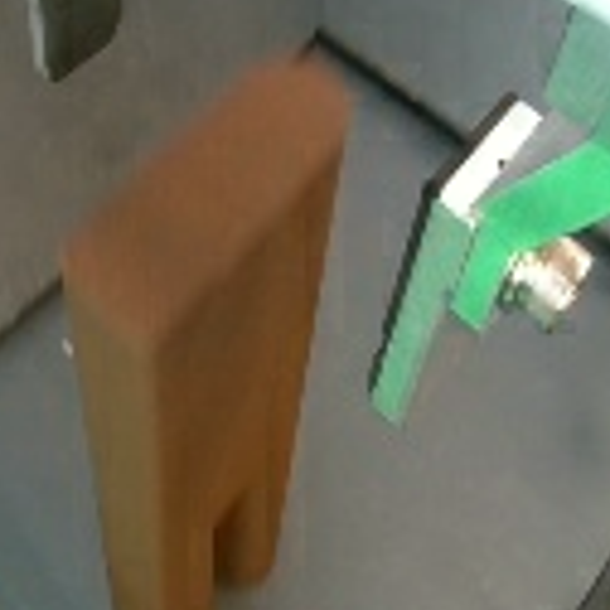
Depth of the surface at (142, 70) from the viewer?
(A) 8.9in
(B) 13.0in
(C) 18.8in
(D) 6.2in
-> B
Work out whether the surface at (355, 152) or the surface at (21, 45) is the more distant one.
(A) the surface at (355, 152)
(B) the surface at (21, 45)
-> A
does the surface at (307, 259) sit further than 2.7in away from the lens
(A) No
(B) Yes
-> B
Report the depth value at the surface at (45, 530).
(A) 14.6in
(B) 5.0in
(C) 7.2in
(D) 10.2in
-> D
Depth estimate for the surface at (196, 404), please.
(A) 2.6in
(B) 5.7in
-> B
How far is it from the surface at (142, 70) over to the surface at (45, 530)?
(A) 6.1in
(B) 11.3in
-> A
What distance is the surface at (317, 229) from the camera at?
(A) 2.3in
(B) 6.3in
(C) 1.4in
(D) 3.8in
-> B
